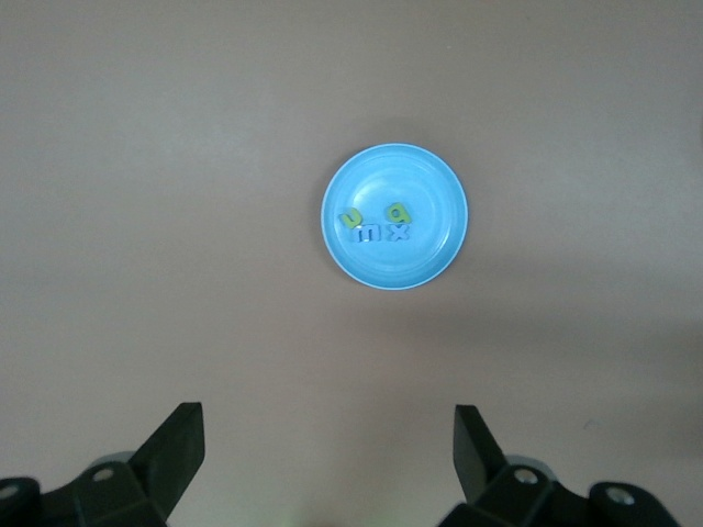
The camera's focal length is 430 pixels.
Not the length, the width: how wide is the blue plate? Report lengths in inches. ~8 inches
